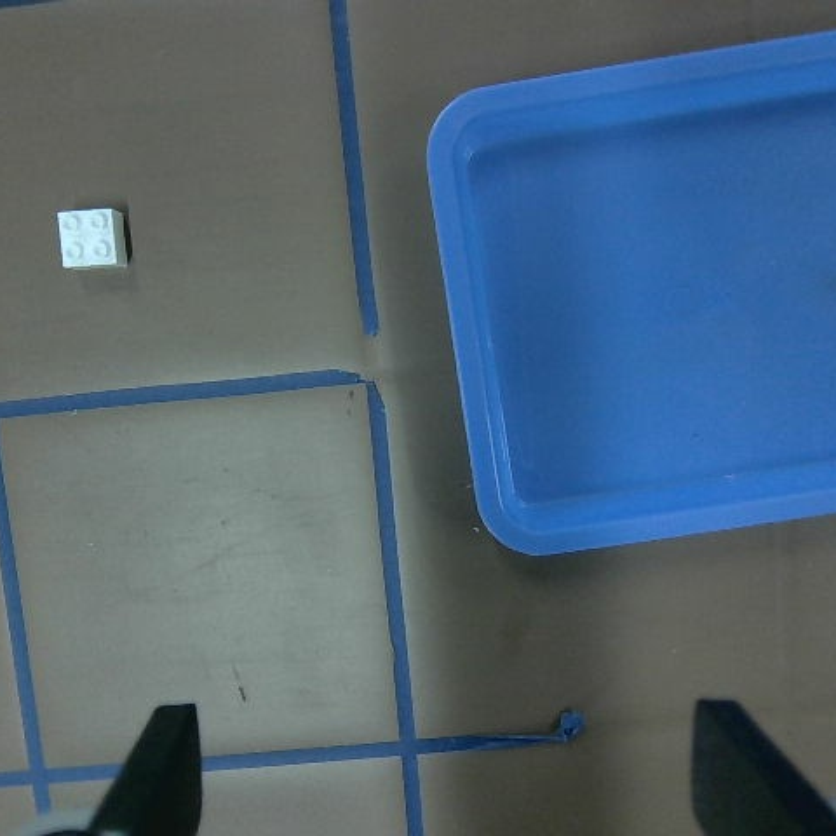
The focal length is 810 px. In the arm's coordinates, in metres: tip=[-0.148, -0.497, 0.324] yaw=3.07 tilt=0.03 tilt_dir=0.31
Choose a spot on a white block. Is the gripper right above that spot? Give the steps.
White block: at (91, 234)
Where the gripper would land: (422, 450)
Error right in the picture ≈ -0.194 m
Error up in the picture ≈ 0.132 m
Picture right, in the arm's axes = (cos(yaw), sin(yaw)) = (cos(3.07), sin(3.07)) = (-0.997, 0.072)
Picture up, in the arm's axes = (-sin(yaw), cos(yaw)) = (-0.072, -0.997)
Move = error right × picture right + error up × picture up = -0.194 × (-0.997, 0.072) + 0.132 × (-0.072, -0.997) = (0.184, -0.146) m
New position = tip + move = (-0.148, -0.497) + (0.184, -0.146) = (0.036, -0.643) m
Distance to move = √(0.184² + (-0.146)²) = 0.235 m
Lined up (within 0.02 m)? 0.235 ≥ 0.02, so no
